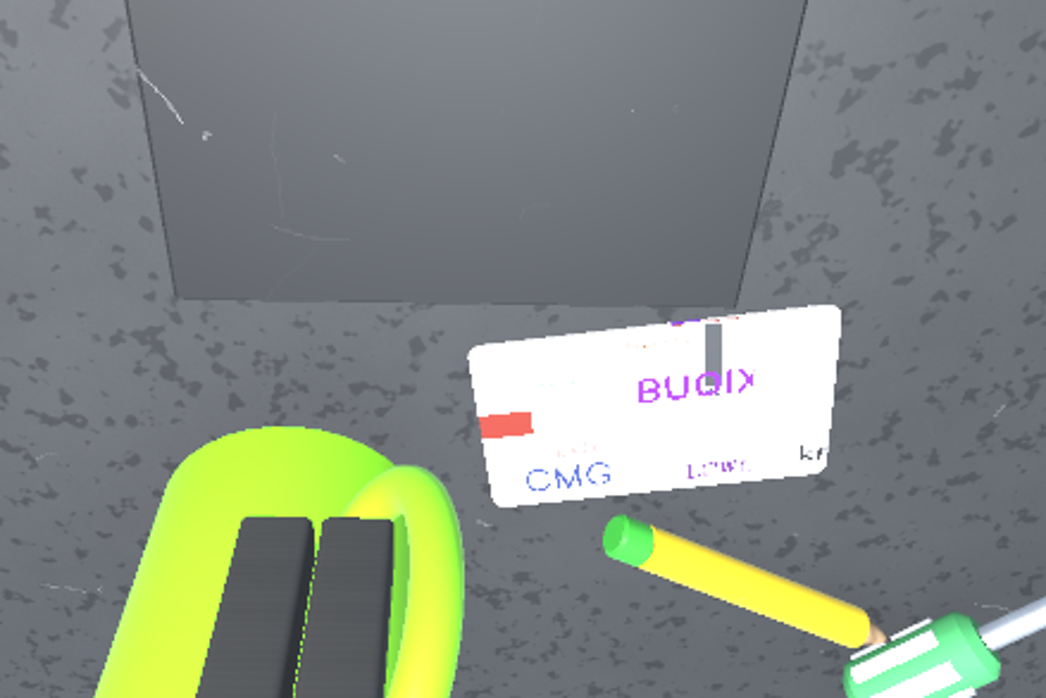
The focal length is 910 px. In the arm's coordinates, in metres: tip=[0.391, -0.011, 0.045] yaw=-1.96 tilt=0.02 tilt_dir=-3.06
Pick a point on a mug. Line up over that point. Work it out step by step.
Mug: at (189, 594)
Where the gripper would land: (365, 222)
Offset right in the picture ≈ -0.035 m
Offset up in the picture ≈ -0.061 m
Picture right, in the arm's axes = (cos(yaw), sin(yaw)) = (cos(-1.96), sin(-1.96)) = (-0.379, -0.925)
Picture up, in the arm's axes = (-sin(yaw), cos(yaw)) = (0.925, -0.379)
Move = offset right × picture right + offset up × picture up = -0.035 × (-0.379, -0.925) + (-0.061) × (0.925, -0.379) = (-0.043, 0.055) m
Goal = tip + move = (0.391, -0.011) + (-0.043, 0.055) = (0.348, 0.044) m
Distance to move = √((-0.043)² + 0.055²) = 0.070 m
Lined up before moving (within 0.02 m)? 0.070 ≥ 0.02, so no
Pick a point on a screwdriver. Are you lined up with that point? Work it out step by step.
Screwdriver: at (966, 651)
Where the gripper would land: (365, 222)
Offset right in the picture ≈ 0.163 m
Offset up in the picture ≈ -0.126 m
Picture right, in the arm's axes = (cos(yaw), sin(yaw)) = (cos(-1.96), sin(-1.96)) = (-0.379, -0.925)
Picture up, in the arm's axes = (-sin(yaw), cos(yaw)) = (0.925, -0.379)
Move = offset right × picture right + offset up × picture up = 0.163 × (-0.379, -0.925) + (-0.126) × (0.925, -0.379) = (-0.178, -0.103) m
Goal = tip + move = (0.391, -0.011) + (-0.178, -0.103) = (0.213, -0.114) m
Distance to move = √((-0.178)² + (-0.103)²) = 0.206 m
Lined up (within 0.02 m)? 0.206 ≥ 0.02, so no
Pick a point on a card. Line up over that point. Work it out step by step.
Card: at (658, 406)
Where the gripper would land: (365, 222)
Offset right in the picture ≈ 0.069 m
Offset up in the picture ≈ -0.050 m
Picture right, in the arm's axes = (cos(yaw), sin(yaw)) = (cos(-1.96), sin(-1.96)) = (-0.379, -0.925)
Picture up, in the arm's axes = (-sin(yaw), cos(yaw)) = (0.925, -0.379)
Move = offset right × picture right + offset up × picture up = 0.069 × (-0.379, -0.925) + (-0.050) × (0.925, -0.379) = (-0.072, -0.045) m
Goal = tip + move = (0.391, -0.011) + (-0.072, -0.045) = (0.319, -0.056) m
Distance to move = √((-0.072)² + (-0.045)²) = 0.085 m
Lined up before moving (within 0.02 m)? 0.085 ≥ 0.02, so no
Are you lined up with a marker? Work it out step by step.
Marker: at (737, 582)
Where the gripper would land: (365, 222)
Offset right in the picture ≈ 0.096 m
Offset up in the picture ≈ -0.104 m
Picture right, in the arm's axes = (cos(yaw), sin(yaw)) = (cos(-1.96), sin(-1.96)) = (-0.379, -0.925)
Picture up, in the arm's axes = (-sin(yaw), cos(yaw)) = (0.925, -0.379)
Move = offset right × picture right + offset up × picture up = 0.096 × (-0.379, -0.925) + (-0.104) × (0.925, -0.379) = (-0.133, -0.049) m
Goal = tip + move = (0.391, -0.011) + (-0.133, -0.049) = (0.258, -0.060) m
Distance to move = √((-0.133)² + (-0.049)²) = 0.142 m
Lined up (within 0.02 m)? 0.142 ≥ 0.02, so no
